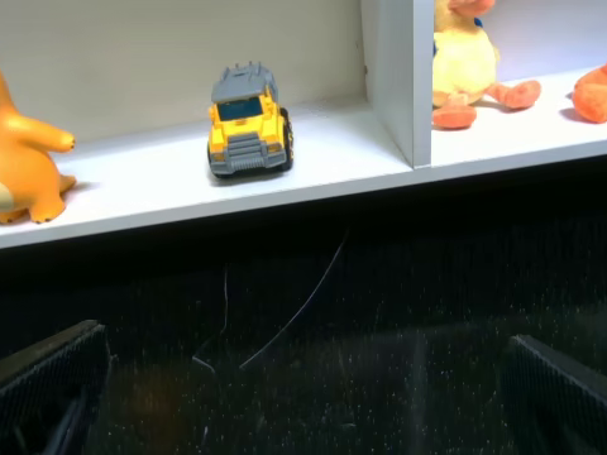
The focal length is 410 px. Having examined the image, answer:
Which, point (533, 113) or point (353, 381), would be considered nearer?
point (353, 381)

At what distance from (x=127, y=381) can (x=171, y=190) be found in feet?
0.477

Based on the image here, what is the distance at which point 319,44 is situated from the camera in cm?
41.4

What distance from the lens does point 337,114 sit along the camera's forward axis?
1.312 feet

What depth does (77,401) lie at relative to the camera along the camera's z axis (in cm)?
8.5

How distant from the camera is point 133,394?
27.7 centimetres

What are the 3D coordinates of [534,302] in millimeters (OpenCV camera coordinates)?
(163, 53, 297)

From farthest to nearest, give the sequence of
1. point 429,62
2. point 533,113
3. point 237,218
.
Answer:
point 237,218 → point 533,113 → point 429,62

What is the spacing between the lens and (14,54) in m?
0.404

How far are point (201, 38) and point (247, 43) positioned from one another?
1.80 inches

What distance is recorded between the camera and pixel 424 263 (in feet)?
1.140

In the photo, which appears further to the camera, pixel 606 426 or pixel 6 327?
pixel 6 327

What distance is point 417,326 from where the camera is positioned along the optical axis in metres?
0.294

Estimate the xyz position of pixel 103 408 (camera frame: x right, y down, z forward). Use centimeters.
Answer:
(-13.6, 12.4, 27.0)

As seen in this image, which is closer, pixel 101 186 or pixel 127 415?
pixel 127 415

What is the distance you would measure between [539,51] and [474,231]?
0.190m

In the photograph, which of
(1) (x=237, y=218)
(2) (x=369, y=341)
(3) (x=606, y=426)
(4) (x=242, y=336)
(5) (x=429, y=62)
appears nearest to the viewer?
(3) (x=606, y=426)

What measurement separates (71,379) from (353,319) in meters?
0.245

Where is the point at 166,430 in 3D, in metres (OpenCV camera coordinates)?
(-0.086, 0.128, 0.252)

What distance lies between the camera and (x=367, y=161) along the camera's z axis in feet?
1.008

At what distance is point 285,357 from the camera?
0.942ft

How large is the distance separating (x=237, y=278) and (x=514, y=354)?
293mm

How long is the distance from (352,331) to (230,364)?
0.295 feet
